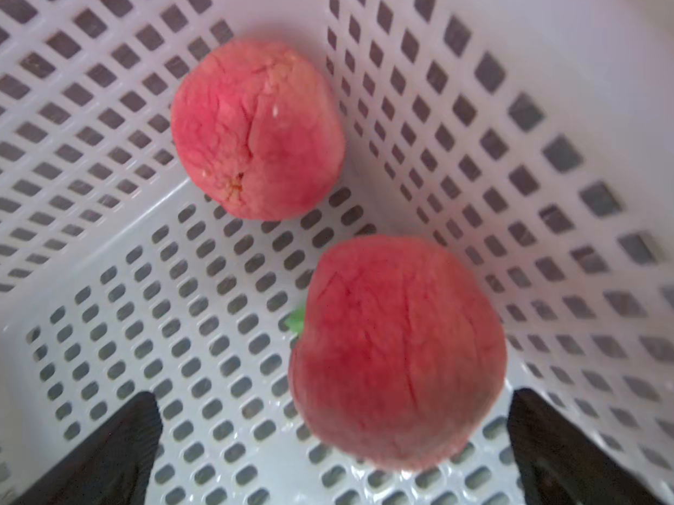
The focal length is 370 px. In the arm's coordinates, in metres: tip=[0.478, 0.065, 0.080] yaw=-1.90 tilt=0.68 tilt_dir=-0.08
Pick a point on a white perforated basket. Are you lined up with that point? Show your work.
White perforated basket: at (36, 278)
Where the gripper would land, going straight down: (331, 413)
Offset right in the image ≈ -0.155 m
Offset up in the image ≈ 0.033 m
Image right, in the arm's axes = (cos(yaw), sin(yaw)) = (cos(-1.90), sin(-1.90)) = (-0.323, -0.946)
Image up, in the arm's axes = (-sin(yaw), cos(yaw)) = (0.946, -0.323)
Move = offset right × image right + offset up × image up = -0.155 × (-0.323, -0.946) + 0.033 × (0.946, -0.323) = (0.081, 0.136) m
Goal = tip + move = (0.478, 0.065) + (0.081, 0.136) = (0.559, 0.201) m
Length of the move = √(0.081² + 0.136²) = 0.158 m
Lined up (within 0.02 m)? 0.158 ≥ 0.02, so no
